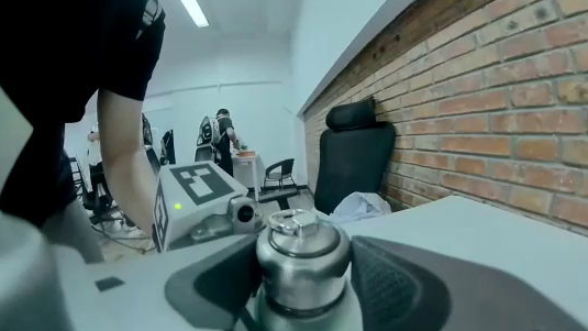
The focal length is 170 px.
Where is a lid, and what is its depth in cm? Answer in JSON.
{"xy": [298, 233], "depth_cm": 8.8}
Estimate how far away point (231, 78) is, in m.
2.910
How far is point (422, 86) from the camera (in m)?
0.506
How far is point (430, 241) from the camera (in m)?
0.235
